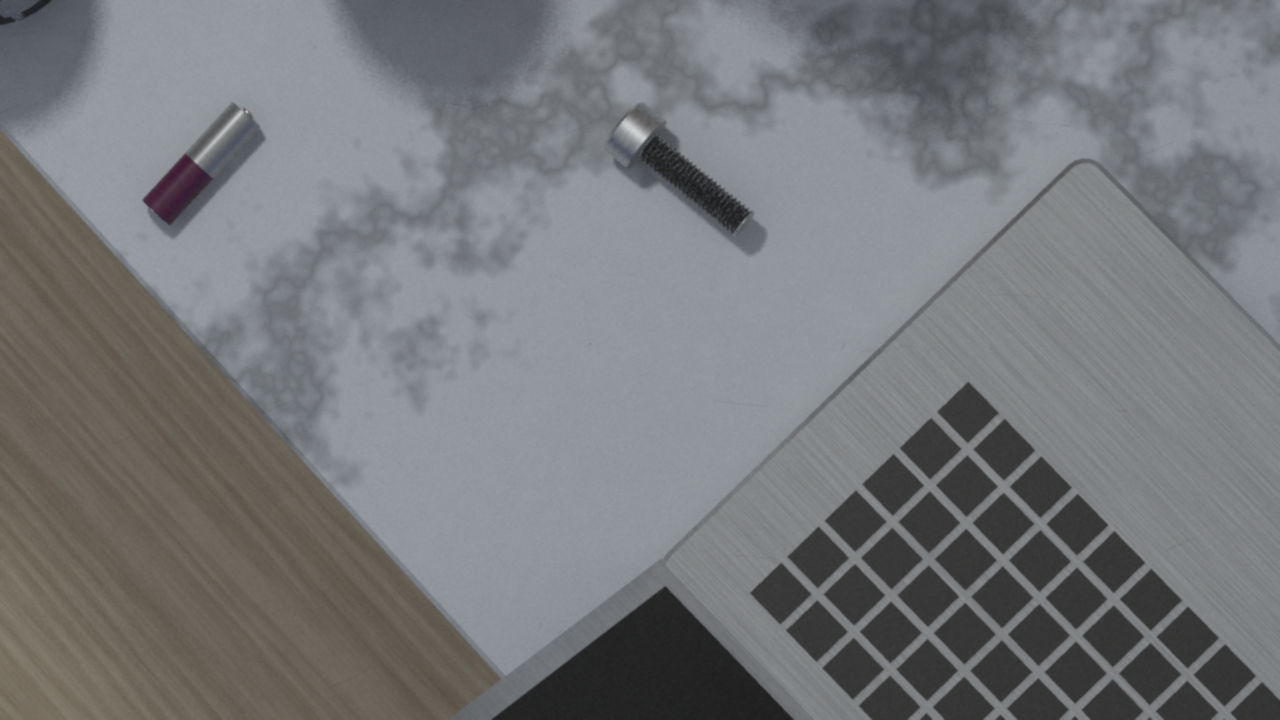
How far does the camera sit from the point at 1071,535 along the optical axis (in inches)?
72.27

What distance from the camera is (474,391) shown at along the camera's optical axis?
187.0 cm

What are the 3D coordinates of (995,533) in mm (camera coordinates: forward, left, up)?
(1838, -129, -63)

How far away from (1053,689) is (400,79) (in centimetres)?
33.1

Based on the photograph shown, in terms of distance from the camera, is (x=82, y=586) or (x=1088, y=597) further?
(x=82, y=586)

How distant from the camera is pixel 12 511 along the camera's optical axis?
260.8cm

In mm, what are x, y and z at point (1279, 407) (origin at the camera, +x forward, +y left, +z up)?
(1835, -232, -17)

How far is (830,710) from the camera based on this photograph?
1.84 metres

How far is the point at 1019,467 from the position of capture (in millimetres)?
1840

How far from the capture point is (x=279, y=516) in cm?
259.8

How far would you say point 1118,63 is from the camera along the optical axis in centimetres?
186.2

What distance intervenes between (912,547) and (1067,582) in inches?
2.27

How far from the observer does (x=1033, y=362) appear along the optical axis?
1.84 meters

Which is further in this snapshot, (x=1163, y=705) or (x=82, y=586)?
(x=82, y=586)

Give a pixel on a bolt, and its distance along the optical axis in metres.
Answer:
(672,166), 1.855 metres

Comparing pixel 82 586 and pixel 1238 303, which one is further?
pixel 82 586

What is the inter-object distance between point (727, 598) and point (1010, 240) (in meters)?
0.17

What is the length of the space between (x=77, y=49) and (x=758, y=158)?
25.9 centimetres
